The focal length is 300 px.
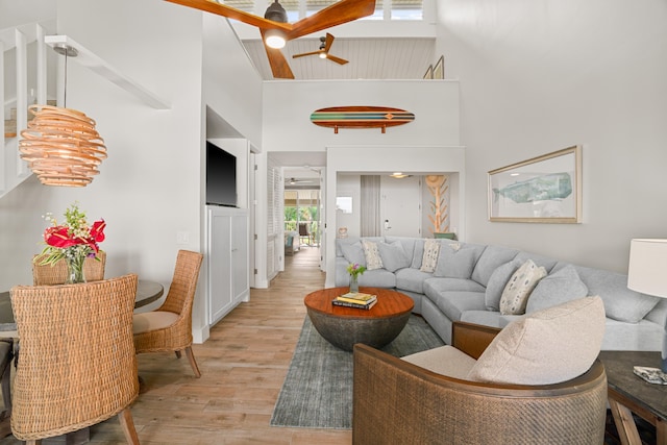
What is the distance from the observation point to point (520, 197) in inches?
132

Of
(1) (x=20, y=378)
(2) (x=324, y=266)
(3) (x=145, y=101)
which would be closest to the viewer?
(1) (x=20, y=378)

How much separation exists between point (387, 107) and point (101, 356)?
4823 mm

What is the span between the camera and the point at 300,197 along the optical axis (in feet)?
42.5

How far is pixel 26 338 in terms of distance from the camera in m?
1.25

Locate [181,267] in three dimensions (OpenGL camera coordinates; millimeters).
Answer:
(-1270, -375, -2504)

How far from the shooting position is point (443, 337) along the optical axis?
300 centimetres

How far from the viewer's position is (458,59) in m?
5.07

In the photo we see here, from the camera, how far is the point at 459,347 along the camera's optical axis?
1.79 m

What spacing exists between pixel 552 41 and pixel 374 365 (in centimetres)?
336

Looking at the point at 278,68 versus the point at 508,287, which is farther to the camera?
the point at 278,68

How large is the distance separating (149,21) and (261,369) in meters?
3.62

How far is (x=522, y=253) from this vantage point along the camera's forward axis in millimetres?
3061

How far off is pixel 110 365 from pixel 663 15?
3.77m

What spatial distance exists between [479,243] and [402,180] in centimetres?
359

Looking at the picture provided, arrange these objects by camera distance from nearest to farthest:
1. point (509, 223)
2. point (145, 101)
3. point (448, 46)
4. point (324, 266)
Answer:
point (145, 101) < point (509, 223) < point (448, 46) < point (324, 266)

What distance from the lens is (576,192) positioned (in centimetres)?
257

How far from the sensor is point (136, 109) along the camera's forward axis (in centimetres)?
309

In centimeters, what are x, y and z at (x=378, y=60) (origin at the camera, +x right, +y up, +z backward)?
(107, 380, -704)

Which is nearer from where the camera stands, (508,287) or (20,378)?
(20,378)

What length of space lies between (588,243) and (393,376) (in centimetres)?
233

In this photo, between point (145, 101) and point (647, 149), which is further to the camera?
point (145, 101)

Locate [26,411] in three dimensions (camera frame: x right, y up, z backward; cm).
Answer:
(-133, -82, -130)
